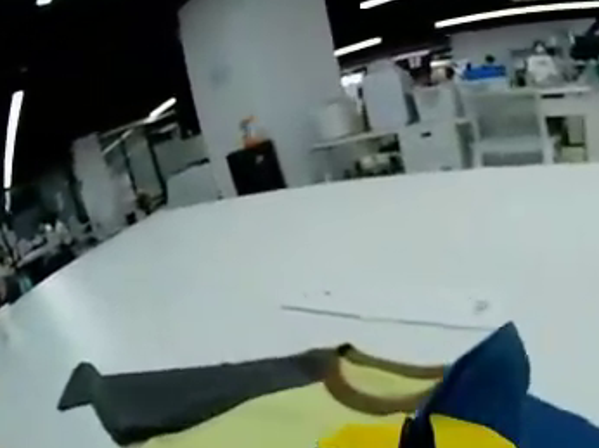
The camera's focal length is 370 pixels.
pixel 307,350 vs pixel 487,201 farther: pixel 487,201
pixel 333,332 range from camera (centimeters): 38.4
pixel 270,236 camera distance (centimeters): 79.2
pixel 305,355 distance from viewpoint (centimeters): 35.2
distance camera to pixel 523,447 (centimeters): 16.2
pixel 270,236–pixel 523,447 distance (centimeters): 66.7
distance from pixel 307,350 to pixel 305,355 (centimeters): 0.9
